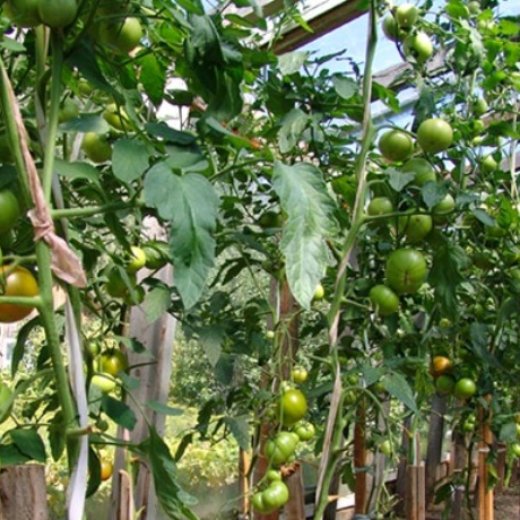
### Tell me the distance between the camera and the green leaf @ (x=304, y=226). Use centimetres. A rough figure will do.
As far as I can tell, the green leaf @ (x=304, y=226) is 108 centimetres from the camera.

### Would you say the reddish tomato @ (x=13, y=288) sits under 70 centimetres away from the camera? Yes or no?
no

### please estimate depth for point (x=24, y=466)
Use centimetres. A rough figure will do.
The image puts point (x=24, y=466) at a depth of 99 centimetres.

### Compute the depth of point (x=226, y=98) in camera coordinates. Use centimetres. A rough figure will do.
The estimated depth of point (x=226, y=98) from the camera is 110 centimetres.

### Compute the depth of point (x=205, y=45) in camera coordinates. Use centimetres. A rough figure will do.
The camera sees point (x=205, y=45) at a depth of 100 centimetres.

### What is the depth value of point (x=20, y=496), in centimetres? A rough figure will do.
Measured from the camera, point (x=20, y=496) is 99 centimetres away.

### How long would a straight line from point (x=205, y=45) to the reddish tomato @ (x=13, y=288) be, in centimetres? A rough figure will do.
The distance from point (x=205, y=45) to the reddish tomato @ (x=13, y=288) is 34 centimetres.

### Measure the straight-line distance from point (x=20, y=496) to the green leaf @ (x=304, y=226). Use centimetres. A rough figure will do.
Measured point to point, point (x=20, y=496) and the green leaf @ (x=304, y=226) are 45 centimetres apart.

